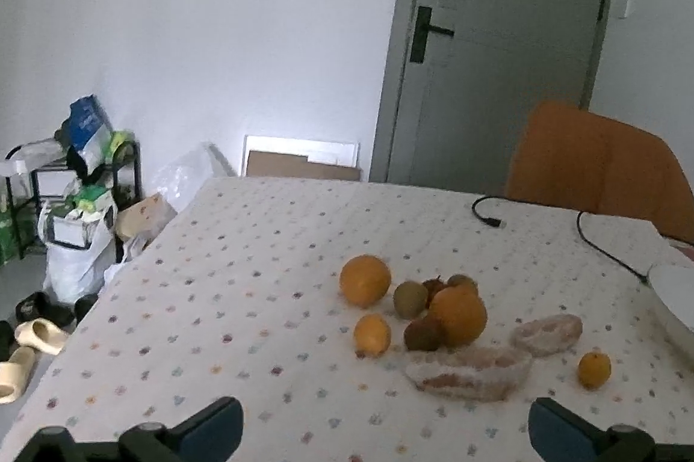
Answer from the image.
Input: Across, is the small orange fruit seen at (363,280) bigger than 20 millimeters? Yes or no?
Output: yes
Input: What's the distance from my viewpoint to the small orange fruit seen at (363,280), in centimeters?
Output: 32.6 centimeters
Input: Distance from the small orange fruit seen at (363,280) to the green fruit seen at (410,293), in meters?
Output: 0.036 meters
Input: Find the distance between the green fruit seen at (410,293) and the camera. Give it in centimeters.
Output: 32.8 centimeters
